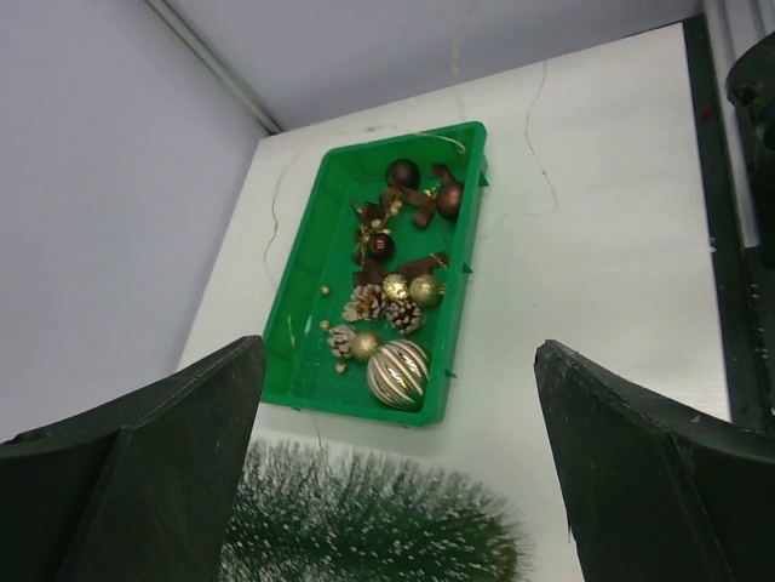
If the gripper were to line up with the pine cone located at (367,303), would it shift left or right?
left
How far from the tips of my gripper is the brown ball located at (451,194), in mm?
around 449 mm
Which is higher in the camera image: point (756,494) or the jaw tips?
the jaw tips
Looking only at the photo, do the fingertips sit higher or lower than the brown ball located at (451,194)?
lower
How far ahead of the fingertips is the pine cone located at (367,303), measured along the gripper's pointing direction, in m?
around 0.272 m
